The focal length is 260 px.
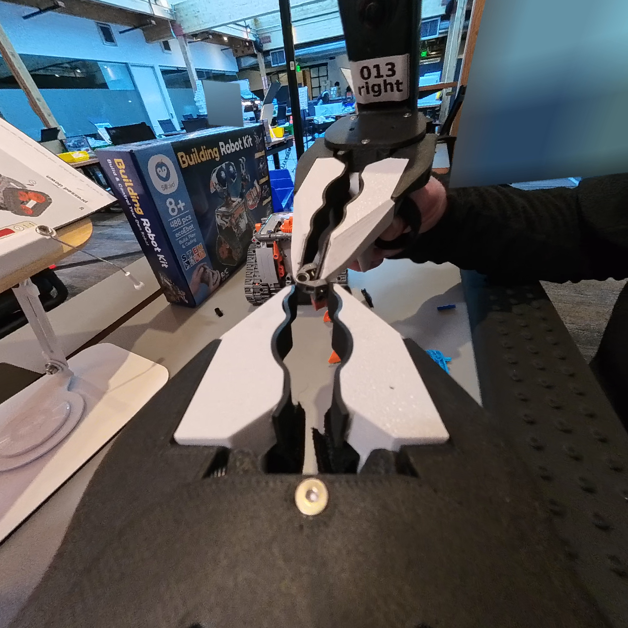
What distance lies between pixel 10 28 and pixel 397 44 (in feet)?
26.148

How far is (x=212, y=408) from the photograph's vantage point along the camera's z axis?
0.229ft

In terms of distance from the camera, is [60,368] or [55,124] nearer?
[60,368]

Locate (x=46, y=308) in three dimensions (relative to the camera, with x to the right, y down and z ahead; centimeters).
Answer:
(-120.8, -2.6, 119.2)

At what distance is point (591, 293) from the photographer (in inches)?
59.89

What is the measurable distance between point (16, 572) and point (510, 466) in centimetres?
32.8

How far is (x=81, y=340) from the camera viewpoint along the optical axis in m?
0.396

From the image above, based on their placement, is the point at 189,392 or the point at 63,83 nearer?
the point at 189,392

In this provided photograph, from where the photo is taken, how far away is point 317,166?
0.183m

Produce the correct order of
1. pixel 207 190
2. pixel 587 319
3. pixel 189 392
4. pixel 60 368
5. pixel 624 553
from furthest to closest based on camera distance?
pixel 587 319 → pixel 207 190 → pixel 60 368 → pixel 624 553 → pixel 189 392

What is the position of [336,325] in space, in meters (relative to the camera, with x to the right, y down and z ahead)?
(0.009, 0.004, 0.103)

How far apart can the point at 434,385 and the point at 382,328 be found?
0.029 metres

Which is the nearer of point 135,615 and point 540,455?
point 135,615

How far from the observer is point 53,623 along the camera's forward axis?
0.036 m

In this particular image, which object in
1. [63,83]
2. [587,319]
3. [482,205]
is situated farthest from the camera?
[63,83]

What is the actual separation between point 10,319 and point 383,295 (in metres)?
1.535

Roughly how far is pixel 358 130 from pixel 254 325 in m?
0.174

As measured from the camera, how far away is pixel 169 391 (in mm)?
75

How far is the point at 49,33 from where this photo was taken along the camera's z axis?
15.364 feet

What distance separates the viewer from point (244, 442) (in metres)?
0.065

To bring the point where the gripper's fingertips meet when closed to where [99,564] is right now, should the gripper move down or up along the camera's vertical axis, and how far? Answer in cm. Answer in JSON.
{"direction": "down", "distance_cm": 5.5}

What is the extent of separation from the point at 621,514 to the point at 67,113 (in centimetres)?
775.9

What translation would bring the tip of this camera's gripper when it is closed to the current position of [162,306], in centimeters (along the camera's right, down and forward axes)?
(-25.7, 0.2, 29.5)

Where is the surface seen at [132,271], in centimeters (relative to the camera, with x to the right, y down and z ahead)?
(-38.8, -9.0, 56.5)

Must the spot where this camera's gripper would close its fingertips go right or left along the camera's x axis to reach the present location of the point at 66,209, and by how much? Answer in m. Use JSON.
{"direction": "left", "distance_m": 0.263}

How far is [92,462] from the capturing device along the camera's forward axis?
249 millimetres

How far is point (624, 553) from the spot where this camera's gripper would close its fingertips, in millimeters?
240
